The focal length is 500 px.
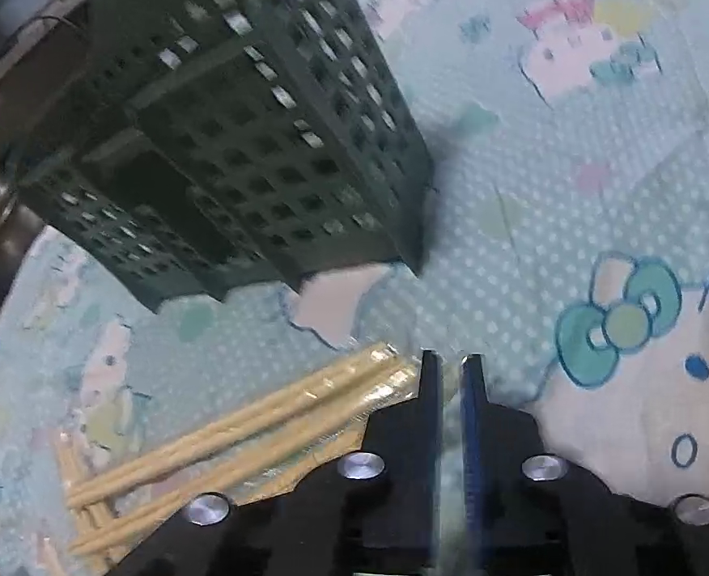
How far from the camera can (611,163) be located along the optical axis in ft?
0.542

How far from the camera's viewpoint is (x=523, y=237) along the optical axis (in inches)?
6.69

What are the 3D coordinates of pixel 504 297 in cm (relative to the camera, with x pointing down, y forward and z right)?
(0.3, 16.0, 5.0)

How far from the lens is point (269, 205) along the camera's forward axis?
18.0cm

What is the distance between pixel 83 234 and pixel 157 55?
3.71 inches

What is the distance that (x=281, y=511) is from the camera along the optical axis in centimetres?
7.3

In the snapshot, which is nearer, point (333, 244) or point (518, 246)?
point (518, 246)

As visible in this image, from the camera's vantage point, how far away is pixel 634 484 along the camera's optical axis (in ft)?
0.354

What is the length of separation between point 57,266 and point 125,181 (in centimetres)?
28.6

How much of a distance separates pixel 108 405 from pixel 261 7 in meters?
0.219

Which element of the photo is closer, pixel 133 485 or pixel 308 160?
pixel 308 160

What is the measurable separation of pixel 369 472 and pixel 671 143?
0.534 feet

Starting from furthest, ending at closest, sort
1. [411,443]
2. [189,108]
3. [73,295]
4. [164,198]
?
1. [73,295]
2. [164,198]
3. [189,108]
4. [411,443]

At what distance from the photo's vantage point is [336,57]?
0.498 feet

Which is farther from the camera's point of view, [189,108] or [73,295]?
[73,295]

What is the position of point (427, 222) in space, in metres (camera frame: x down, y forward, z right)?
(-0.026, 0.199, 0.030)

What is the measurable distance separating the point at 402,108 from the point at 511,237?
0.243 ft

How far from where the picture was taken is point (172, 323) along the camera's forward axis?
252 mm

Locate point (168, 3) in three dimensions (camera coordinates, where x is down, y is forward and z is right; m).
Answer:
(-0.121, 0.184, -0.089)

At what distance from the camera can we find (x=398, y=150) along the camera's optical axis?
189 millimetres

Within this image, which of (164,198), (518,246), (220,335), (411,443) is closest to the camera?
(411,443)

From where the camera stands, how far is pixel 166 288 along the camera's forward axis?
0.258 meters

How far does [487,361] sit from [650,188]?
0.275ft
